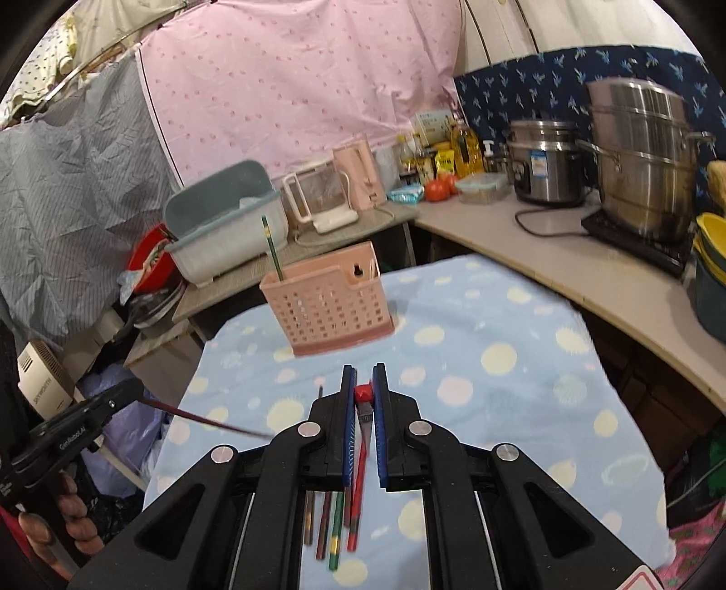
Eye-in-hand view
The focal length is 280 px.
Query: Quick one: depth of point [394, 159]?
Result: Point [394, 159] has a depth from the camera of 111.2 cm.
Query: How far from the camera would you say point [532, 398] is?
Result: In camera coordinates, point [532, 398] has a depth of 28.8 cm.
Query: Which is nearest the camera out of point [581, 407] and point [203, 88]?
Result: Of point [581, 407] and point [203, 88], the shallower in depth is point [581, 407].
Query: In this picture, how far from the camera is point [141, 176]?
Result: The depth of point [141, 176] is 73.0 cm.
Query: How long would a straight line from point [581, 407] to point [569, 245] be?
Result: Point [581, 407] and point [569, 245] sit about 38.5 cm from each other.
